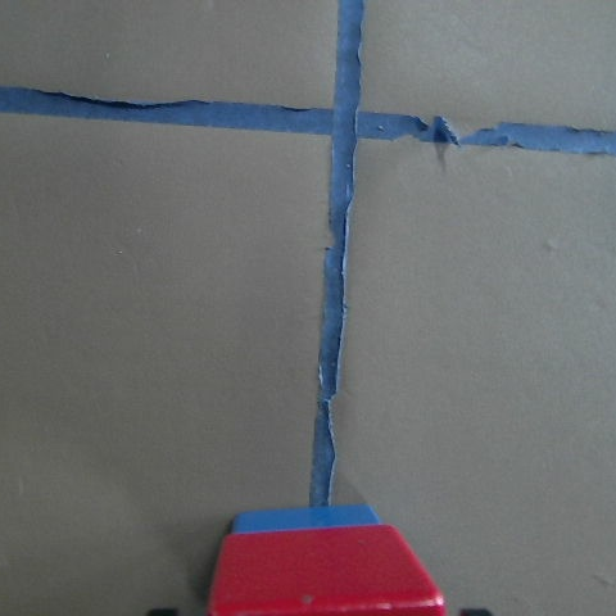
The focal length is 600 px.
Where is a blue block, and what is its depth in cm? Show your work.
Pixel: (303, 519)
Endpoints: (233, 523), (375, 514)
Size in pixels = √((375 − 233)² + (523 − 514)²) = 142 px
Actual size ≈ 5.0 cm
Depth = focal length × actual size ÷ size in pixels = 600 × 5.0 ÷ 142 = 21.1 cm
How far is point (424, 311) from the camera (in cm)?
22.4
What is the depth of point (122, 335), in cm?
22.0
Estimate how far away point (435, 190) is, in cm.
22.6
